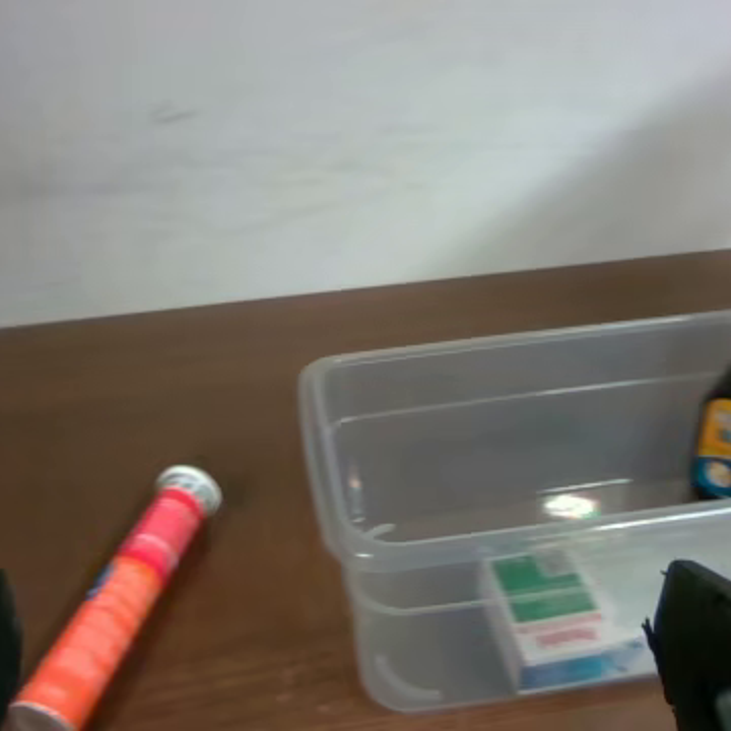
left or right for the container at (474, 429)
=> Right
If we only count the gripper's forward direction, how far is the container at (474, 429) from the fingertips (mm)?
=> 221 millimetres
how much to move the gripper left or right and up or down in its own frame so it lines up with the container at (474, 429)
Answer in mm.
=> Right 67 millimetres, down 106 millimetres
